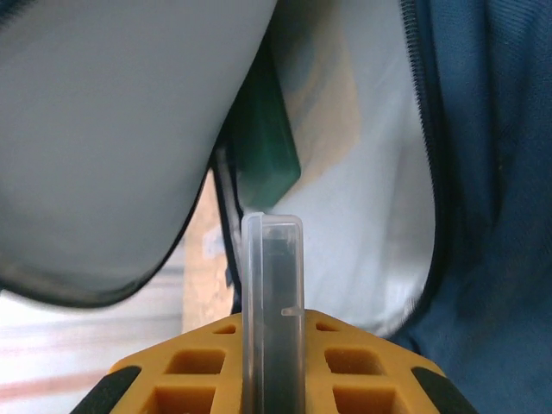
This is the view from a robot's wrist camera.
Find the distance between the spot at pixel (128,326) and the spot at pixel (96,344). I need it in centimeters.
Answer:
Best guess: 6.9 centimeters.
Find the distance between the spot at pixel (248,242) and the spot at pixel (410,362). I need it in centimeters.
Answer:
Best guess: 3.9 centimeters.
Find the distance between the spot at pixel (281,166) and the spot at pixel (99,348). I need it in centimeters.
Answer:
Best guess: 69.1 centimeters.
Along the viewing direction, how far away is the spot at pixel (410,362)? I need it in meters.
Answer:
Around 0.064 meters.
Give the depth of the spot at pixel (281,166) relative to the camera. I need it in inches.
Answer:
That's 10.0 inches.
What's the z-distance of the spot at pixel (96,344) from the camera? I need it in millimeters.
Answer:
Roughly 719 millimeters from the viewpoint.
